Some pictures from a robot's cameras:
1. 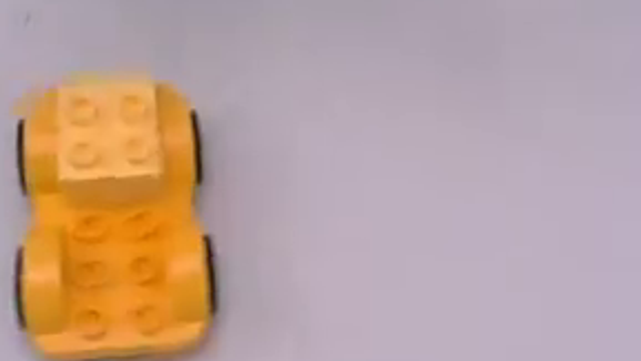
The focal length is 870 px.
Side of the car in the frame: left.
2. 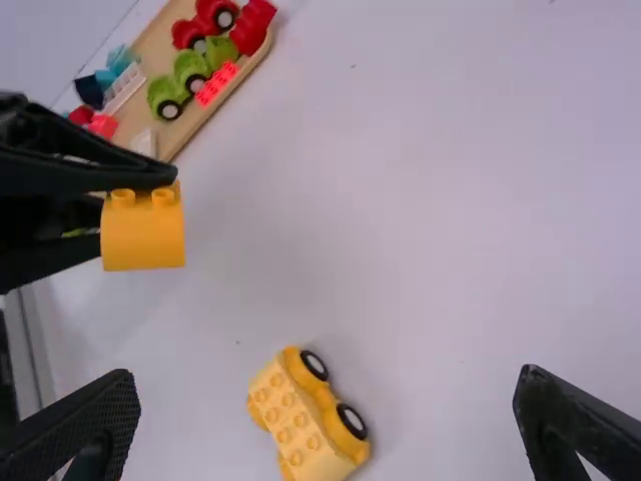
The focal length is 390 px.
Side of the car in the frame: left.
